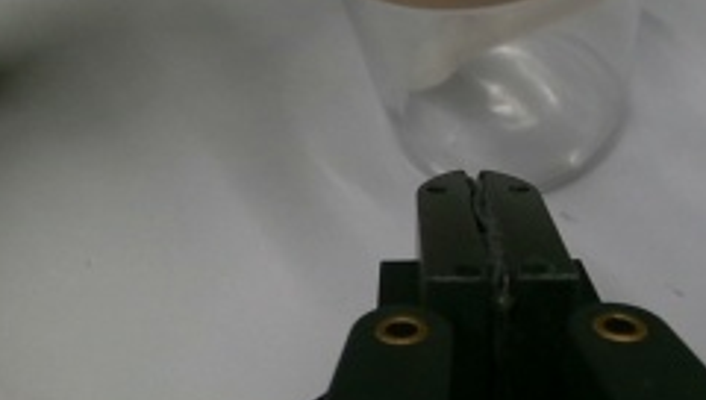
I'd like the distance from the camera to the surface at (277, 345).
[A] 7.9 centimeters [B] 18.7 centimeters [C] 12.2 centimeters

[B] 18.7 centimeters

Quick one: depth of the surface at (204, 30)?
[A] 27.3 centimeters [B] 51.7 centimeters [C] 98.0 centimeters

[A] 27.3 centimeters

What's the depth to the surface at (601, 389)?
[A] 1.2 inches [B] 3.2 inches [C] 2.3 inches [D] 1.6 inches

[C] 2.3 inches

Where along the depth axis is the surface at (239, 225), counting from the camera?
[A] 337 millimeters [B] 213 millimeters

[B] 213 millimeters

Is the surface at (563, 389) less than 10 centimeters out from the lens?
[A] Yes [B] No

[A] Yes

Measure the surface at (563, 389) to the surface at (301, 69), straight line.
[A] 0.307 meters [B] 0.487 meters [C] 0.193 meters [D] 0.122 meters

[C] 0.193 meters

